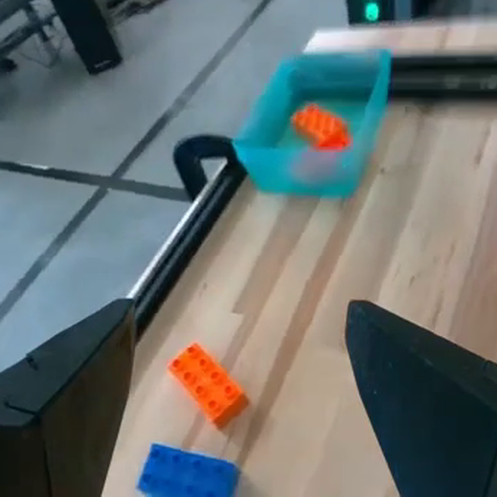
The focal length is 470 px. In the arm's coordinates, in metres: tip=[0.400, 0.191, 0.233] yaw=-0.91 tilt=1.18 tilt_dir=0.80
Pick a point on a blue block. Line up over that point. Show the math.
Blue block: at (188, 473)
Going straight down, the gripper lands: below the picture
Gap right in the picture ~ -0.099 m
Gap up in the picture ~ 0.055 m
Picture right, in the arm's axes = (cos(yaw), sin(yaw)) = (cos(-0.91), sin(-0.91)) = (0.614, -0.790)
Picture up, in the arm's axes = (-sin(yaw), cos(yaw)) = (0.790, 0.614)
Move = gap right * picture right + gap up * picture up = -0.099 * (0.614, -0.790) + 0.055 * (0.790, 0.614) = (-0.017, 0.112) m
Goal = tip + move = (0.400, 0.191) + (-0.017, 0.112) = (0.383, 0.303) m
Distance to move = sqrt((-0.017)**2 + 0.112**2) = 0.113 m
Lined up before the move (within 0.02 m)? 0.113 >= 0.02, so no
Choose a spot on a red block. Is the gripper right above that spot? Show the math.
Red block: at (207, 379)
Going straight down, the gripper lands: below the picture
Gap right in the picture ~ -0.085 m
Gap up in the picture ~ 0.120 m
Picture right, in the arm's axes = (cos(yaw), sin(yaw)) = (cos(-0.91), sin(-0.91)) = (0.614, -0.790)
Picture up, in the arm's axes = (-sin(yaw), cos(yaw)) = (0.790, 0.614)
Move = gap right * picture right + gap up * picture up = -0.085 * (0.614, -0.790) + 0.120 * (0.790, 0.614) = (0.043, 0.141) m
Goal = tip + move = (0.400, 0.191) + (0.043, 0.141) = (0.443, 0.332) m
Distance to move = sqrt(0.043**2 + 0.141**2) = 0.147 m
Lined up (within 0.02 m)? 0.147 >= 0.02, so no
